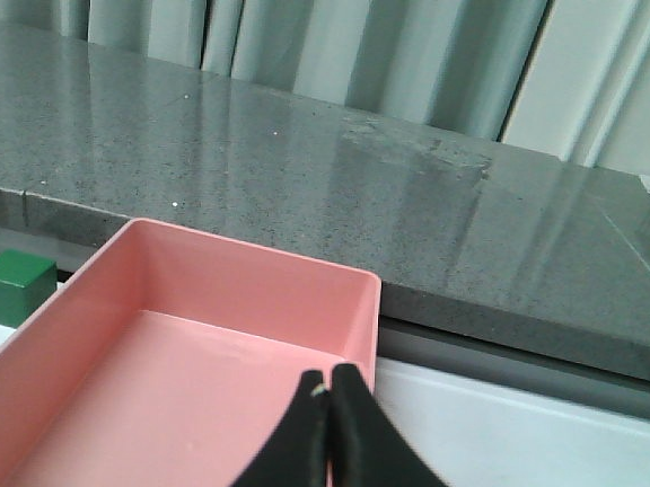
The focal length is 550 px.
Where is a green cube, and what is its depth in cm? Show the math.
Position in the image: (17, 281)
Edges: (3, 325), (21, 252)
Apparent size = √((21 - 3)² + (325 - 252)²) = 75 px
Actual size ≈ 6.8 cm
Distance = focal length × actual size / apparent size = 550 × 6.8 / 75 = 49.9 cm
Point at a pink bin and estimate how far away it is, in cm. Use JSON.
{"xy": [107, 414], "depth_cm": 44.1}
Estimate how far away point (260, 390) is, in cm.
49.7
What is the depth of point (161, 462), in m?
0.413
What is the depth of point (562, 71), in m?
1.048
